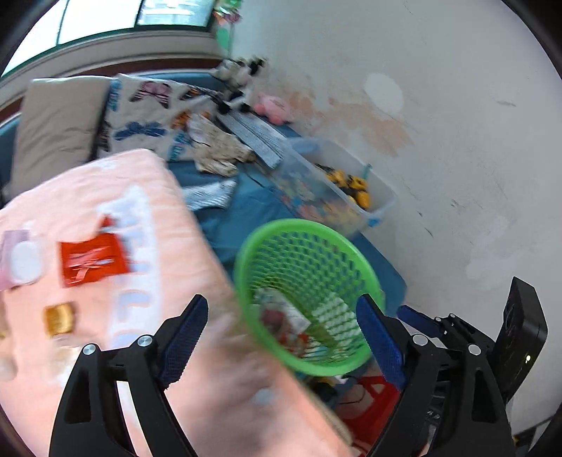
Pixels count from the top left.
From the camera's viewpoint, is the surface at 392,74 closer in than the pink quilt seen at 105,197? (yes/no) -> no
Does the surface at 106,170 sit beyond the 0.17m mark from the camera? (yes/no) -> yes
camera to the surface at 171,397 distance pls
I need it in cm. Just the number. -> 16.6
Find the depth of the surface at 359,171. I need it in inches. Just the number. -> 33.7
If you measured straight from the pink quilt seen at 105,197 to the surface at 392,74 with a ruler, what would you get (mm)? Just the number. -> 990
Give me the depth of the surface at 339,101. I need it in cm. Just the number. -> 80.2
